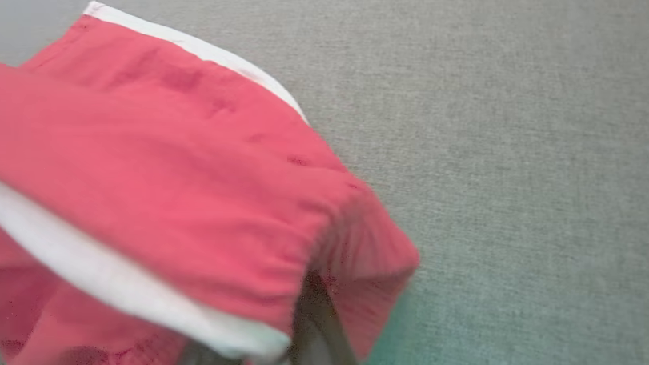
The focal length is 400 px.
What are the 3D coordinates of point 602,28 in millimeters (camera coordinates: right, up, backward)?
(143, 79, -227)

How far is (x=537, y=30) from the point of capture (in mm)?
228

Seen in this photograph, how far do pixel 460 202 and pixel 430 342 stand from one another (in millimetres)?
59

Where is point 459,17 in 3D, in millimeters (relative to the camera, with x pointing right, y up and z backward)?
(75, 93, -241)

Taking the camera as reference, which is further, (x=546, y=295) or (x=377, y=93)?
(x=377, y=93)

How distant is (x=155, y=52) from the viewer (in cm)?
23.3

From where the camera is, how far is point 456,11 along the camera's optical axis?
0.244 metres

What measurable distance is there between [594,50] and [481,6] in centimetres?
6.3

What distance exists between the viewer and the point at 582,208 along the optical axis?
169 millimetres

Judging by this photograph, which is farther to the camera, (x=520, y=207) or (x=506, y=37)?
(x=506, y=37)

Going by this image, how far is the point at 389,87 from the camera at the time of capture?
21.2 centimetres

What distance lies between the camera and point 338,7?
10.19 inches

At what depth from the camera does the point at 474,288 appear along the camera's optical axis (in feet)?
0.507

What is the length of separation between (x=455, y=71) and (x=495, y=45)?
0.095 feet

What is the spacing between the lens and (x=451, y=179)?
7.07 inches

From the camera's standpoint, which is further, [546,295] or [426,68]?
[426,68]

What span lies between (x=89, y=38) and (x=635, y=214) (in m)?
0.317
